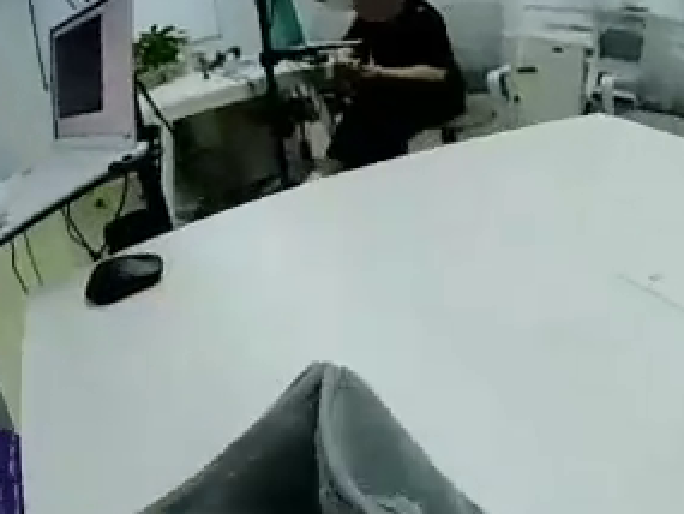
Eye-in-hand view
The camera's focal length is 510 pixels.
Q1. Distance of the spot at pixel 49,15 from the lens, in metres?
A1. 3.334 m.

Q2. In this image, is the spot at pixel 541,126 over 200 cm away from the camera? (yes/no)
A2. No.

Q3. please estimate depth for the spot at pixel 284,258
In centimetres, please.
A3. 57.9 cm.

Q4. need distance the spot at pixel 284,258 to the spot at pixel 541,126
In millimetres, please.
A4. 645 mm.

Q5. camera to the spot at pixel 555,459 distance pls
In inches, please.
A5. 11.3 in.

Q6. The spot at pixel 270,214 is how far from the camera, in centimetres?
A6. 69.8 cm.

